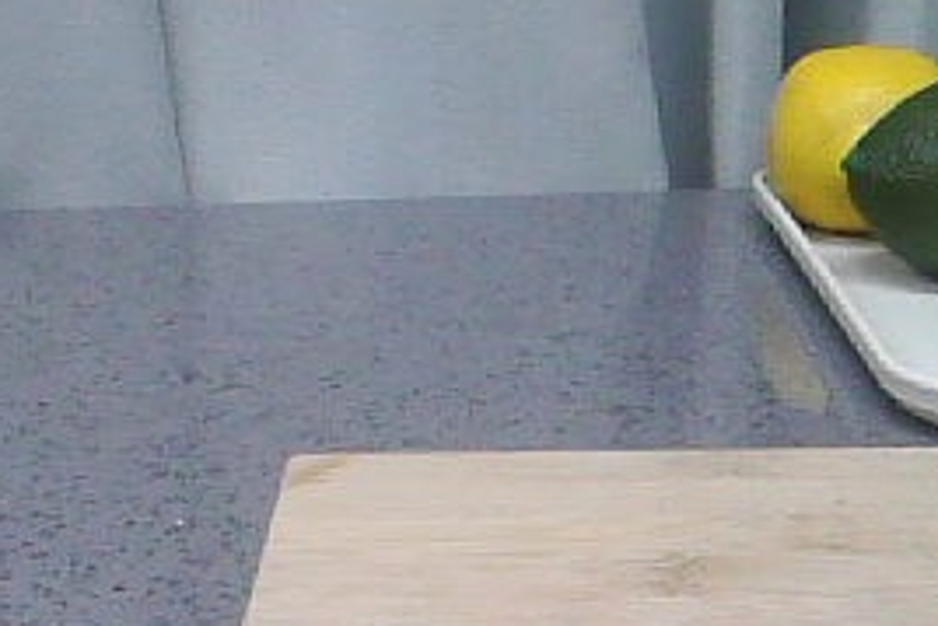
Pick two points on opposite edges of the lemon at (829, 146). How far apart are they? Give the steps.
Real size: about 6.0 cm
Edge pixels: (796, 214), (877, 48)
Apparent size = sqrt((877 - 796)^2 + (214 - 48)^2) = 185 px
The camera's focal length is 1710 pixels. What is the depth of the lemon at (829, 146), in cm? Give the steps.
Distance from the camera = focal length * real size / apparent size = 1710 * 6.0 / 185 = 55.5 cm
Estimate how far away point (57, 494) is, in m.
0.414
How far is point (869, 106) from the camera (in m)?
0.554
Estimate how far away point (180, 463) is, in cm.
43.0
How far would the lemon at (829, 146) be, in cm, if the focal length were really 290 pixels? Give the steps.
Distance from the camera = focal length * real size / apparent size = 290 * 6.0 / 185 = 9.4 cm
